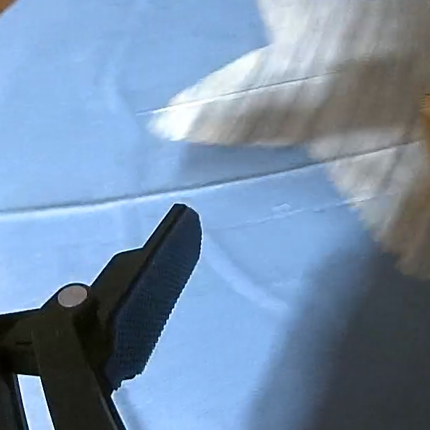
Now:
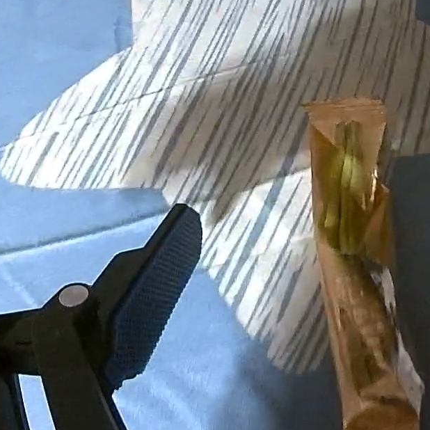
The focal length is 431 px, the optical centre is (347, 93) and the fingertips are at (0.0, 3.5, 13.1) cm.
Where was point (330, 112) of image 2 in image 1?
out of view
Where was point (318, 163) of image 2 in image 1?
out of view
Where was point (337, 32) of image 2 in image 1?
out of view
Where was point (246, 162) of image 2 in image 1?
[375, 133]
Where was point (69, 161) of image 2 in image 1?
[228, 123]
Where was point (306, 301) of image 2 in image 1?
[426, 228]
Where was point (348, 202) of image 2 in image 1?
out of view
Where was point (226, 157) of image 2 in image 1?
[358, 129]
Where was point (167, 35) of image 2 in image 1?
[301, 39]
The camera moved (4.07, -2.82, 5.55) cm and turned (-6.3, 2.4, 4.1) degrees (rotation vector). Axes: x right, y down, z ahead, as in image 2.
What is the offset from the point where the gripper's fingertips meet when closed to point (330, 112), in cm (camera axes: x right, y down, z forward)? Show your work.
Match in image 1: out of view, so can't triangulate
Estimated depth ≈ 14.3 cm
Right of the camera = (x - centre x) * depth / focal length = (330 - 347) * 14.3 / 431 = -0.6 cm
Down from the camera = (y - centre y) * depth / focal length = (112 - 93) * 14.3 / 431 = 0.6 cm
From the fingertips = (right, down, depth) - fingertips = (-0.6, 0.6, 14.3) - (0.0, 3.5, 13.1) = (-0.6, -2.9, 1.2) cm
If I closed now, would that point be between the fingertips? no
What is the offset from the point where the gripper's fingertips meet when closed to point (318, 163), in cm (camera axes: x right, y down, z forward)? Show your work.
Match in image 1: out of view, so can't triangulate
Estimated depth ≈ 13.7 cm
Right of the camera = (x - centre x) * depth / focal length = (318 - 347) * 13.7 / 431 = -0.9 cm
Down from the camera = (y - centre y) * depth / focal length = (163 - 93) * 13.7 / 431 = 2.2 cm
From the fingertips = (right, down, depth) - fingertips = (-0.9, 2.2, 13.7) - (0.0, 3.5, 13.1) = (-0.9, -1.3, 0.6) cm
If I closed now, would that point be between the fingertips? maybe
